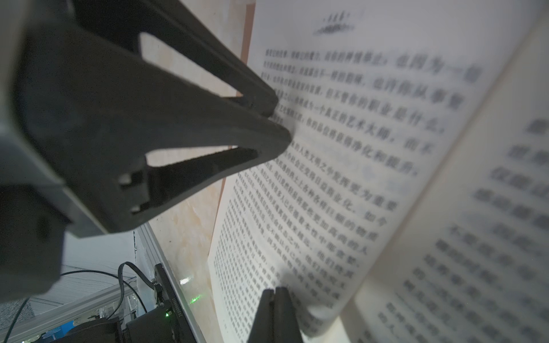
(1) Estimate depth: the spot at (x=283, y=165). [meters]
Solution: The camera is separated from the spot at (x=283, y=165) by 0.106 m.
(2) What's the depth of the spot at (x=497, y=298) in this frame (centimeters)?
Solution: The depth of the spot at (x=497, y=298) is 5.2 cm.
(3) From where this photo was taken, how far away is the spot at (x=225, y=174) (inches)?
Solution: Seen from the camera, the spot at (x=225, y=174) lies at a depth of 3.4 in.
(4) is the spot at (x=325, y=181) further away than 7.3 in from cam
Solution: no
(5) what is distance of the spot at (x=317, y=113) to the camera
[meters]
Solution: The depth of the spot at (x=317, y=113) is 0.082 m.
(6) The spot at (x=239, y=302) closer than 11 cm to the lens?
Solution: no
